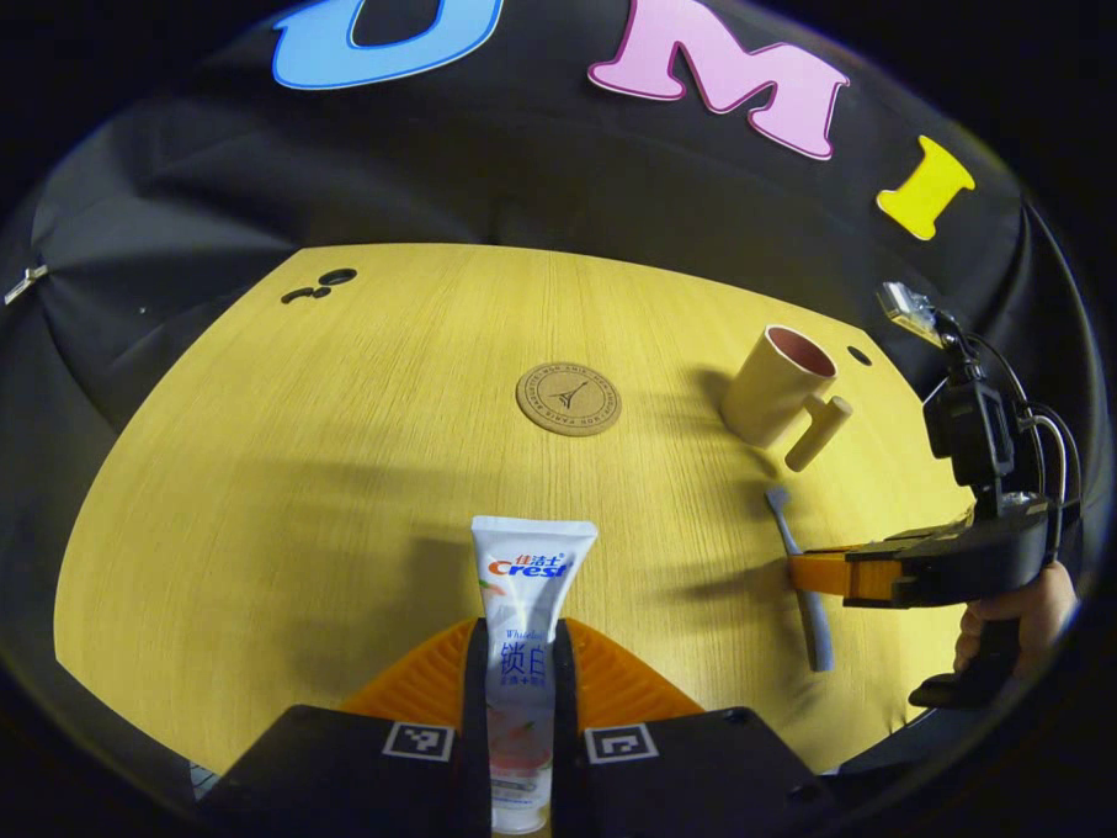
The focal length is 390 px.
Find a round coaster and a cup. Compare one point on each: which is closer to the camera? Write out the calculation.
Round coaster: pixel (568, 398), depth: about 32.9 cm
Cup: pixel (787, 374), depth: about 26.0 cm
Depths: 26.0 < 32.9
Closer to the camera: cup
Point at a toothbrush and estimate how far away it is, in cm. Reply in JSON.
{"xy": [814, 620], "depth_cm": 21.4}
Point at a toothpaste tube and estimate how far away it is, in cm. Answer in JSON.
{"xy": [530, 550], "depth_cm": 13.6}
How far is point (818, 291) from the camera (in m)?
0.496
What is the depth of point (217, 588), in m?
0.181
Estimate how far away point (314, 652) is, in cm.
17.3
